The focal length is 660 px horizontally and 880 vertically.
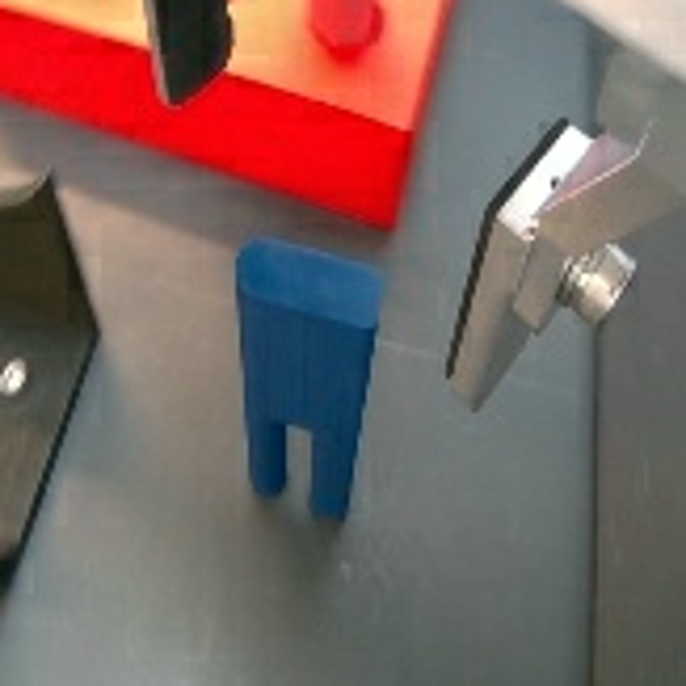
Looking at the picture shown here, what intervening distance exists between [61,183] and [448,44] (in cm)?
21.5

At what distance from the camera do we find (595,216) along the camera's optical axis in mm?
107

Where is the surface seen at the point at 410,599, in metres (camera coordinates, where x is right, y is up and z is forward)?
(0.024, -0.070, 0.242)

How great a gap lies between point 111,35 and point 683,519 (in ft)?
0.876

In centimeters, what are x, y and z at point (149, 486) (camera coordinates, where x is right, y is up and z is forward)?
(-7.5, -4.2, 25.1)

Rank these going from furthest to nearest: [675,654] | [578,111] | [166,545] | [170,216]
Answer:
[578,111] → [170,216] → [166,545] → [675,654]

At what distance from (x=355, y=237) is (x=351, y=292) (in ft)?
0.455

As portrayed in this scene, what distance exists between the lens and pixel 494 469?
265mm

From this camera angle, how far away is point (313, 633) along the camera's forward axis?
23.4cm

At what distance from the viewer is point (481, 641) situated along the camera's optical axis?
0.779 ft

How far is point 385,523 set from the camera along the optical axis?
253 mm

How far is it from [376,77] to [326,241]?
60 mm

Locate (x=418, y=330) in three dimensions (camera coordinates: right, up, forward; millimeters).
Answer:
(33, 4, 289)

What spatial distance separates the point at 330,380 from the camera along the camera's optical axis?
0.186 meters

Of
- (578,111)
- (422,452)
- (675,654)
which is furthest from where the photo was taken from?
(578,111)

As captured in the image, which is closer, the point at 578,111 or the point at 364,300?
the point at 364,300

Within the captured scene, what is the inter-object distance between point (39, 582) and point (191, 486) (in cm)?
6.0

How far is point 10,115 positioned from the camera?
32.4cm

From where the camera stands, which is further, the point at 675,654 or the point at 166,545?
the point at 166,545

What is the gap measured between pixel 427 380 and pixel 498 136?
0.119m

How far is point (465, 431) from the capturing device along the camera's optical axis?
0.271m

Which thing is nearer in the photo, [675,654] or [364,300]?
[364,300]

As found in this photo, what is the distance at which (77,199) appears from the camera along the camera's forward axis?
0.305 m
